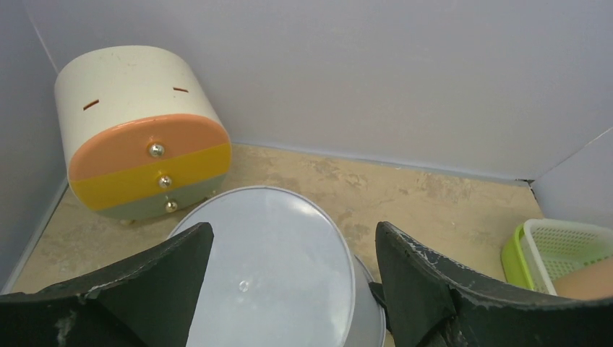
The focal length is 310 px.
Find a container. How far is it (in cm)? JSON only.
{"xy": [145, 140], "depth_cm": 41.3}
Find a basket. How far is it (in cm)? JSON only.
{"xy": [552, 247], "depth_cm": 69.7}
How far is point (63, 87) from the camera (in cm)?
44.2
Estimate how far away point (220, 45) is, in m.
0.544
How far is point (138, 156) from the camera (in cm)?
42.6
